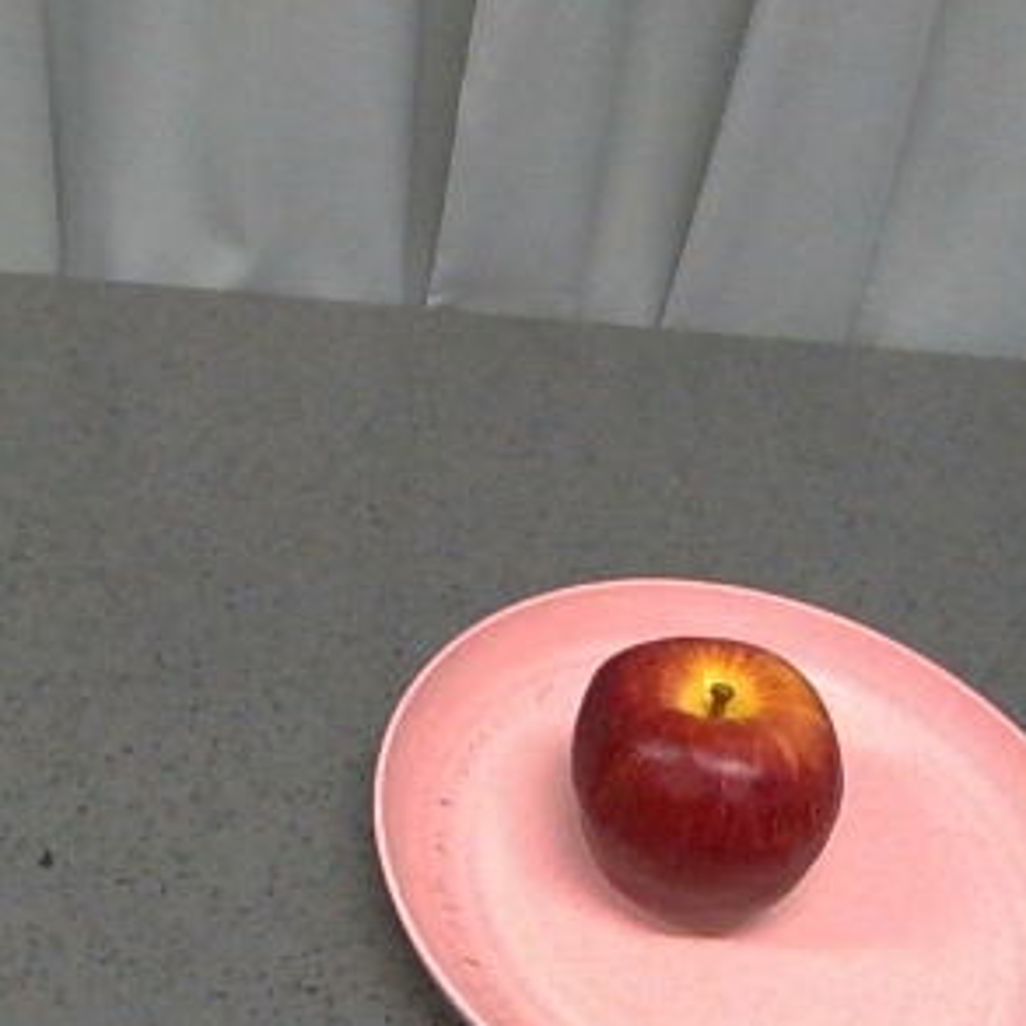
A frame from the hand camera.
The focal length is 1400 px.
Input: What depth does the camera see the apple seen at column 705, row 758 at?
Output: about 386 mm
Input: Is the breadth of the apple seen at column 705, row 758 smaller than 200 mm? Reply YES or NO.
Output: YES
